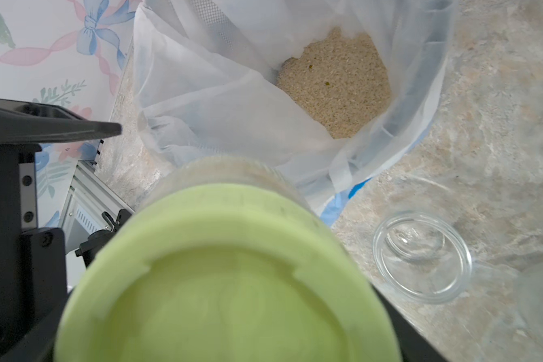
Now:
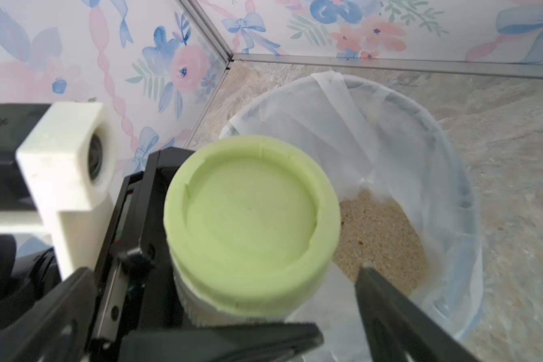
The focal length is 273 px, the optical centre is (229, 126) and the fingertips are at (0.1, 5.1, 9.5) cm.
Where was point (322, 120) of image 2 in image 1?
out of view
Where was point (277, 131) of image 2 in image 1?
out of view
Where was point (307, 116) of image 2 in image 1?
out of view
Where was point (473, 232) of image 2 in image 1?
[442, 39]
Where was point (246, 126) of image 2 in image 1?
out of view
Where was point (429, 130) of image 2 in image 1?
out of view
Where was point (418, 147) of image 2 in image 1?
out of view
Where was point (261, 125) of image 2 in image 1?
out of view
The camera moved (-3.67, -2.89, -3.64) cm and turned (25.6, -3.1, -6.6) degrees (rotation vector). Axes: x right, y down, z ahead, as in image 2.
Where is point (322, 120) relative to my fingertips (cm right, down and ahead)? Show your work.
Match in image 1: out of view, so can't triangulate
Estimated depth ≈ 29.6 cm
Right of the camera = (x − centre x) × depth / focal length = (322 − 229) × 29.6 / 273 = 10.1 cm
Down from the camera = (y − centre y) × depth / focal length = (120 − 126) × 29.6 / 273 = -0.7 cm
Offset = (right, down, depth) − fingertips = (10.1, -0.7, 29.6) − (0.1, 5.1, 9.5) = (10.0, -5.8, 20.1) cm
Between the fingers? no
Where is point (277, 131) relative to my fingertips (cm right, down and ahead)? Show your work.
Match in image 1: out of view, so can't triangulate
Estimated depth ≈ 31.2 cm
Right of the camera = (x − centre x) × depth / focal length = (277 − 229) × 31.2 / 273 = 5.5 cm
Down from the camera = (y − centre y) × depth / focal length = (131 − 126) × 31.2 / 273 = 0.6 cm
Offset = (right, down, depth) − fingertips = (5.5, 0.6, 31.2) − (0.1, 5.1, 9.5) = (5.4, -4.5, 21.7) cm
Between the fingers? no
